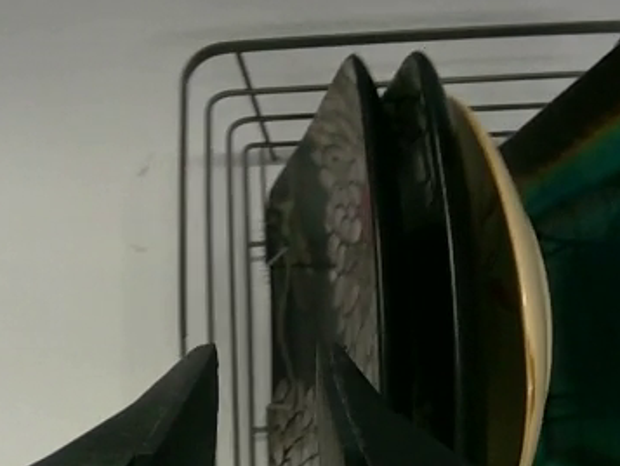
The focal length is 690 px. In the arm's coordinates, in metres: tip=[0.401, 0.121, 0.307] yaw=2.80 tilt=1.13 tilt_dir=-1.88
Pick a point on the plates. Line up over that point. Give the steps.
Plates: pixel (495, 299)
Spot straight below the gripper: (317, 414)
Error right in the picture ≈ 0.068 m
Error up in the picture ≈ 0.029 m
Picture right, in the arm's axes = (cos(yaw), sin(yaw)) = (cos(2.80), sin(2.80)) = (-0.942, 0.335)
Picture up, in the arm's axes = (-sin(yaw), cos(yaw)) = (-0.335, -0.942)
Move = error right × picture right + error up × picture up = 0.068 × (-0.942, 0.335) + 0.029 × (-0.335, -0.942) = (-0.074, -0.005) m
Target = tip + move = (0.401, 0.121) + (-0.074, -0.005) = (0.327, 0.116) m
Length of the move = √((-0.074)² + (-0.005)²) = 0.074 m
Lined up to begin with (within 0.02 m)? 0.074 ≥ 0.02, so no
